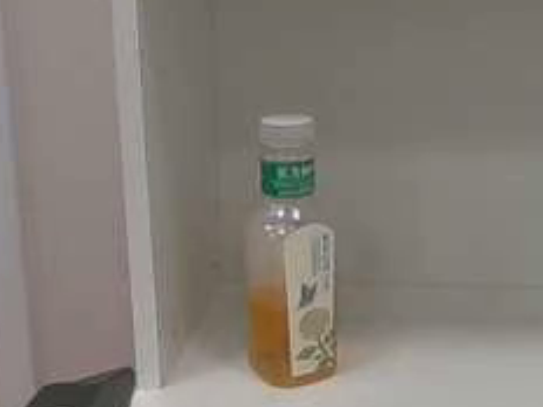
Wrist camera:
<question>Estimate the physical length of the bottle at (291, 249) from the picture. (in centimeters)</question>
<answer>20.3 centimeters.</answer>
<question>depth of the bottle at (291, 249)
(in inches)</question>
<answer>26.5 inches.</answer>
